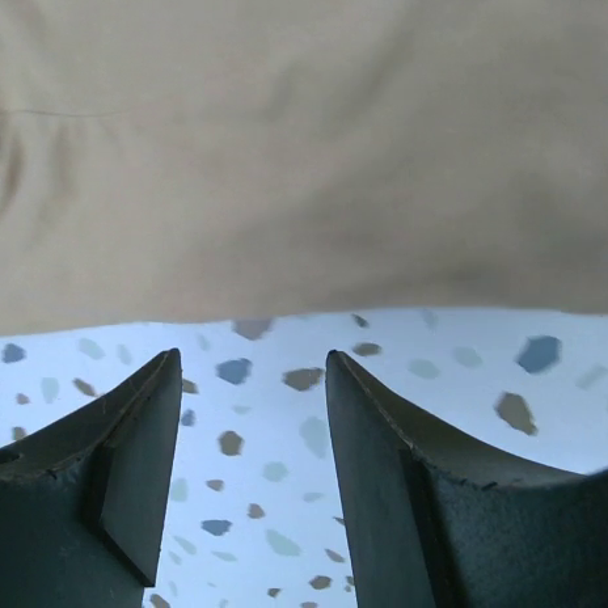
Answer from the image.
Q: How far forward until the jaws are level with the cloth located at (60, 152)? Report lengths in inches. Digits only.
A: 4.2
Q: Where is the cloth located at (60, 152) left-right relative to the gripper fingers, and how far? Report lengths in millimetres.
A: left: 82
